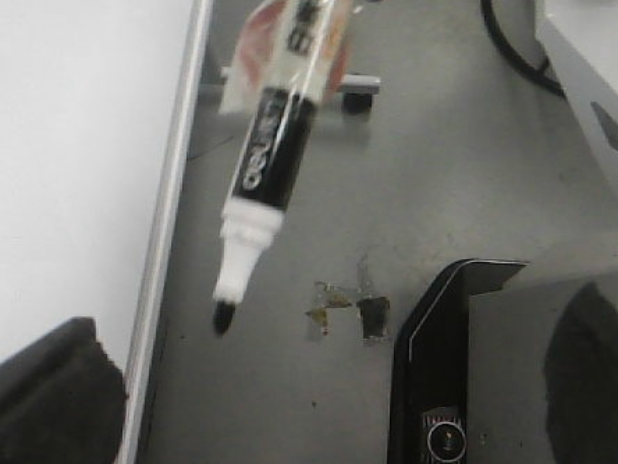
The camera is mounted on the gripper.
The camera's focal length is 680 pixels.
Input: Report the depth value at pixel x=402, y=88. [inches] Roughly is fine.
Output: That's 49 in.
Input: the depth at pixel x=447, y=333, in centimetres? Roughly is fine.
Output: Approximately 96 cm.
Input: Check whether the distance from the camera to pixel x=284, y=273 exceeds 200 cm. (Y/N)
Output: N
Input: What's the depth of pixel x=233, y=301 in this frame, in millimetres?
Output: Maybe 164 mm.
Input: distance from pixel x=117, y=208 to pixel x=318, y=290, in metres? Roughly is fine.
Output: Just about 0.72 m.
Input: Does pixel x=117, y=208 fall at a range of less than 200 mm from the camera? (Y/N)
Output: N
